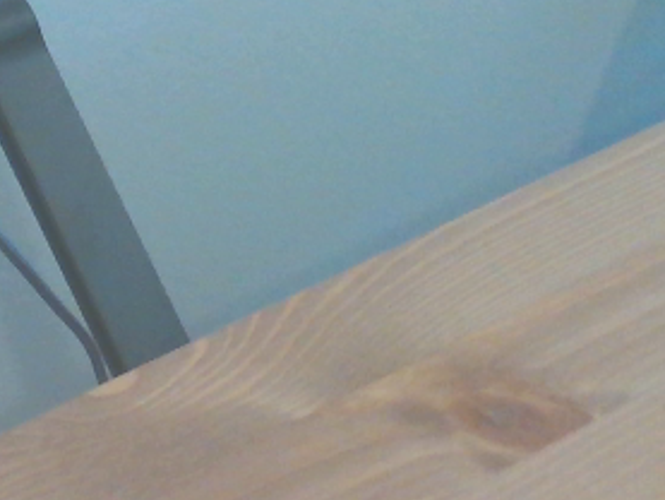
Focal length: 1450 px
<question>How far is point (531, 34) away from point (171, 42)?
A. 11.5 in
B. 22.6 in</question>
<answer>A.</answer>
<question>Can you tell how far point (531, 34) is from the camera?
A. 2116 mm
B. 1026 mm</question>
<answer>B.</answer>
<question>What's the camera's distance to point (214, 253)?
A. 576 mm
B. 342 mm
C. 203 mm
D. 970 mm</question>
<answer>D.</answer>
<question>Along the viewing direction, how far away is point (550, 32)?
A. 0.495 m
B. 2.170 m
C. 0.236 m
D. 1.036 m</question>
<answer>D.</answer>
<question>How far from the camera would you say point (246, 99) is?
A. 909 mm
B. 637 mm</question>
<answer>A.</answer>
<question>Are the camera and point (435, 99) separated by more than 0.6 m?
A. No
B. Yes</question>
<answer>B.</answer>
